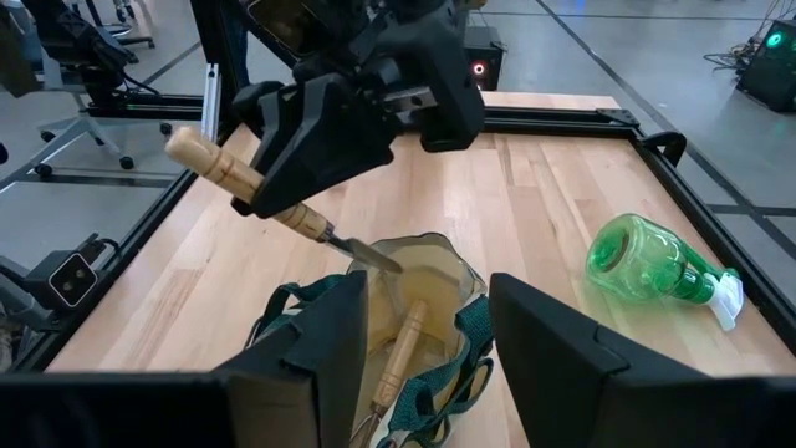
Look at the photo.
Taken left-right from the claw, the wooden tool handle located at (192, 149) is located 105 mm to the left.
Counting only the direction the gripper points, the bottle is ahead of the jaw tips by 267 mm.
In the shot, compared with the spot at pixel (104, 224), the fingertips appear lower.
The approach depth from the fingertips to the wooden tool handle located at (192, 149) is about 88 mm.
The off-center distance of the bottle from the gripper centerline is 237 mm to the right.
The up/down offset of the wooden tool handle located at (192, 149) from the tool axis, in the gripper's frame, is 23 mm up.
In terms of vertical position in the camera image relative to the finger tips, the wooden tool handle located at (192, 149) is further up.
